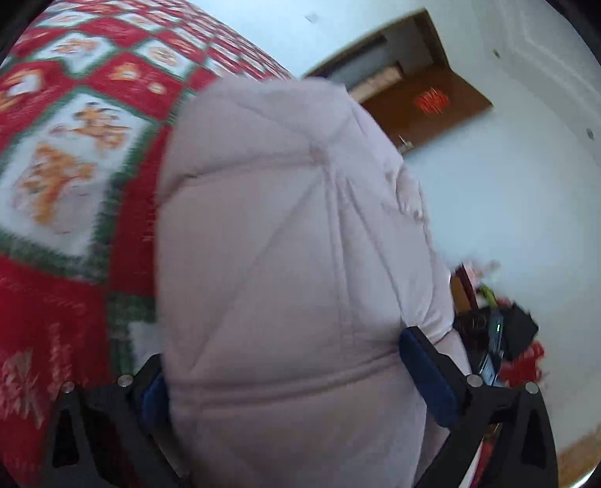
* **farthest of the spot at pixel [324, 291] and the spot at pixel [450, 258]:** The spot at pixel [450, 258]
* **camera-to-spot at pixel [113, 221] distance:** 97 millimeters
* **camera range to the spot at pixel [123, 217]:** 104 millimeters
* **the spot at pixel [123, 217] distance from the spot at pixel [324, 291]:** 112 millimeters
* **d(the spot at pixel [258, 242], the spot at pixel [230, 294]):** 23 millimeters
* **camera range to the spot at pixel [334, 367]:** 89 millimeters
